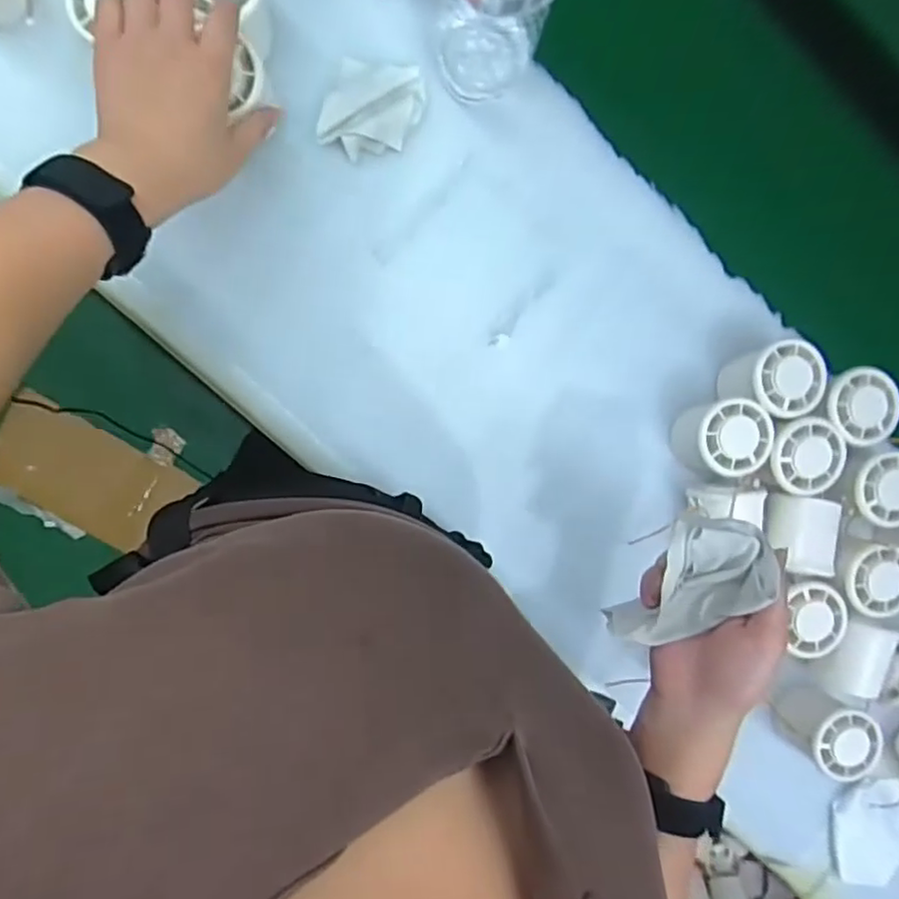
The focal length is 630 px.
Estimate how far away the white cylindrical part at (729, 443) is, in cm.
47.9
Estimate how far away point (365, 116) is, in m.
0.446
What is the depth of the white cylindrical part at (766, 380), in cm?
47.9
